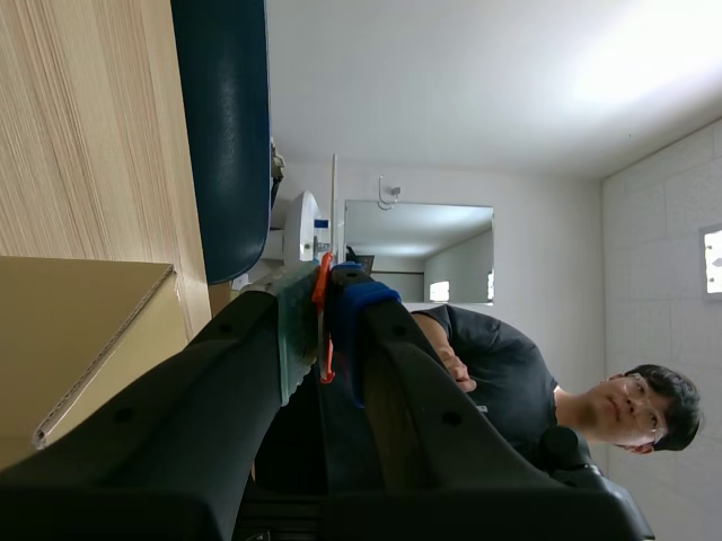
Prompt: Depth order question: does the person at <508, 373> come after the surface at <703, 473> going away from the camera? Reply YES or NO.
Response: NO

Prompt: Depth order question: does the surface at <658, 133> come after the surface at <520, 62> going away from the camera? Reply YES or NO.
Response: YES

Prompt: Depth order question: does the surface at <100, 334> come after the surface at <686, 149> going away from the camera? Reply YES or NO.
Response: NO

Prompt: Depth order question: does the surface at <27, 116> come after the surface at <656, 148> going away from the camera? Reply YES or NO.
Response: NO

Prompt: Compute the norm of the vector from the person at <508, 373> to the surface at <656, 148>. Use m. Round it. Reply in plain English.
Response: ~1.9 m

